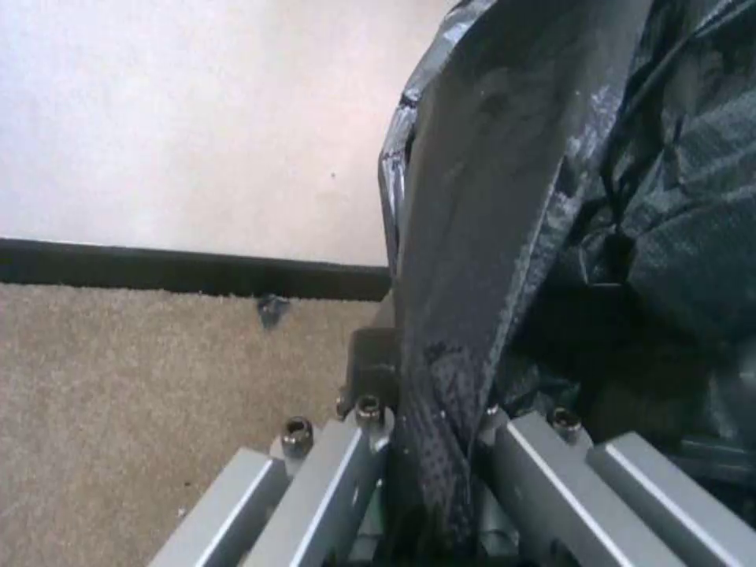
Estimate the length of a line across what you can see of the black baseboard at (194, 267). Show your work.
Physical size ≈ 5.0 cm
Opposite edges: (193, 292), (195, 253)
Apparent size = √((195 - 193)² + (292 - 253)²) = 39 px
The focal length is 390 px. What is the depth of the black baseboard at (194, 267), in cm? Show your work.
Distance = focal length × physical size / apparent size = 390 × 5.0 / 39 = 50.0 cm
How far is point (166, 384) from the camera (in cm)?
46.4
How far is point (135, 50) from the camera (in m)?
0.34
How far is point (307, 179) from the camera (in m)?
0.46
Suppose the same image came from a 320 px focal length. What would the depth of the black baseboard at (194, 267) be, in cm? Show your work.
Distance = focal length × physical size / apparent size = 320 × 5.0 / 39 = 41.0 cm
